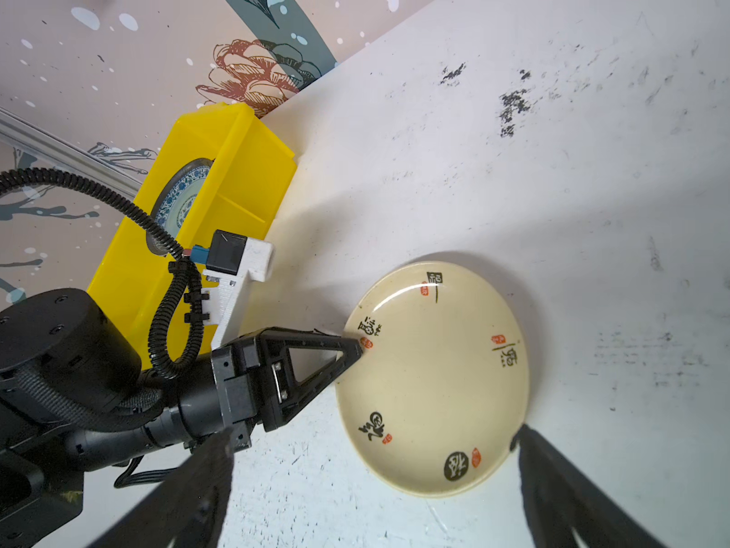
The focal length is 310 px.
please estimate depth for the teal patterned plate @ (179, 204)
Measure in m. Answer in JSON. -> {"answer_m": 0.490}
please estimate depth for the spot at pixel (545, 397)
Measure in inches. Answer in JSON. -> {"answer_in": 7.4}
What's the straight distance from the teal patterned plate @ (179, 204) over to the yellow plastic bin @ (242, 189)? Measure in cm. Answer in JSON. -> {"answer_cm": 17.5}
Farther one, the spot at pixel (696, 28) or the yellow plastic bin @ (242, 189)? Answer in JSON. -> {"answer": "yellow plastic bin @ (242, 189)"}
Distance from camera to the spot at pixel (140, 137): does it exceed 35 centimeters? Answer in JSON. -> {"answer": true}
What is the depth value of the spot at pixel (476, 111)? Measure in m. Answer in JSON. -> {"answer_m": 0.290}
